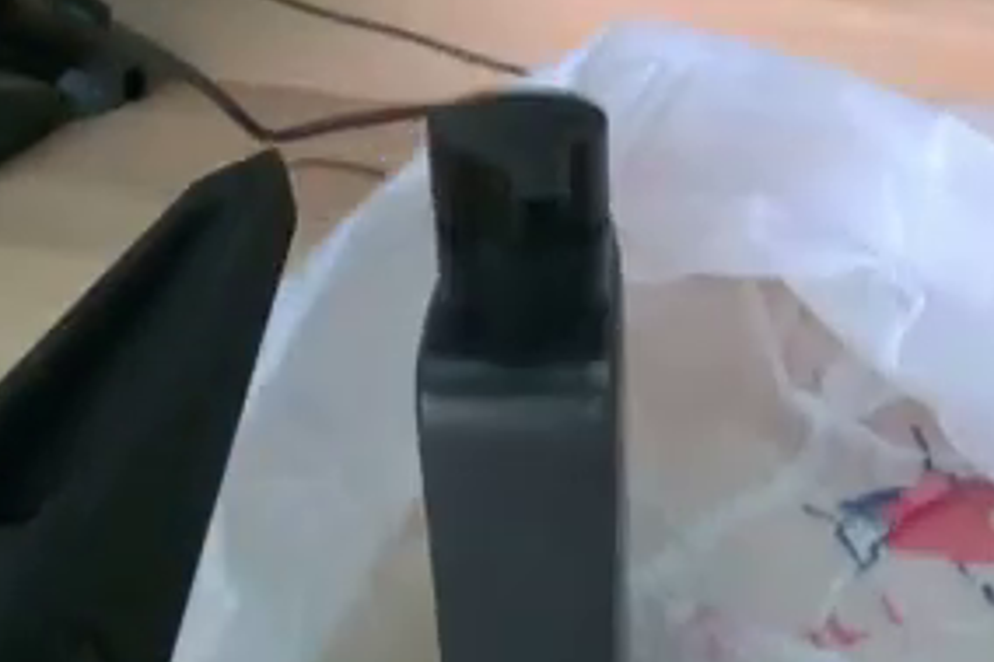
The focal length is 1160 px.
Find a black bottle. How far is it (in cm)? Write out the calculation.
Position in the image: (519, 359)
Edges: (421, 436), (617, 433)
Size in the image = √((617 - 421)² + (436 - 433)²) = 196 px
Real size ≈ 3.3 cm
Distance = focal length · real size / size in the image = 1160 · 3.3 / 196 = 19.5 cm
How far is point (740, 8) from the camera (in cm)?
49.4
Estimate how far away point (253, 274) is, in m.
0.108
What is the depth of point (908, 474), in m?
0.327
